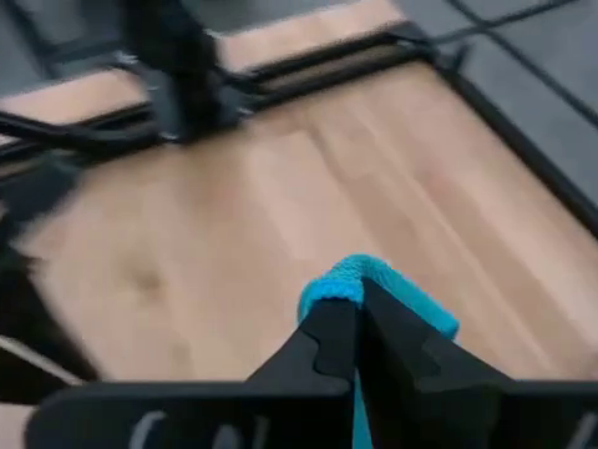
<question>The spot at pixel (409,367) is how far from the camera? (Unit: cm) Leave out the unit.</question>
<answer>6.3</answer>
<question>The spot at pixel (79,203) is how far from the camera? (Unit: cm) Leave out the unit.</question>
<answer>51.8</answer>
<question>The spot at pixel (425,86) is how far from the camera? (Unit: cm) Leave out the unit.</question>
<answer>61.0</answer>
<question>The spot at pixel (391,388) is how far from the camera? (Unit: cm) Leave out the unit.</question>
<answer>7.3</answer>
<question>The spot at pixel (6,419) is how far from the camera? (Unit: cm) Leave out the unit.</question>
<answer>39.4</answer>
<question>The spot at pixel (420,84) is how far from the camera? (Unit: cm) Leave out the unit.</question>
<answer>61.3</answer>
